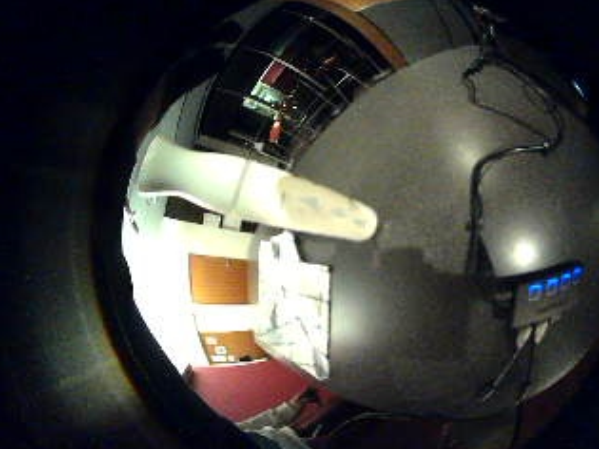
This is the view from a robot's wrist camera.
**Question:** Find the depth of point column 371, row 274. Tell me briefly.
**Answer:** The camera is 0.171 m from point column 371, row 274.

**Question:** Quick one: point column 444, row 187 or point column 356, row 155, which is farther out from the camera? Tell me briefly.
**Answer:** Point column 356, row 155 sits farther back.

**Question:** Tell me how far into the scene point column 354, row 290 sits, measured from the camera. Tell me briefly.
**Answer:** The camera is 0.192 m from point column 354, row 290.

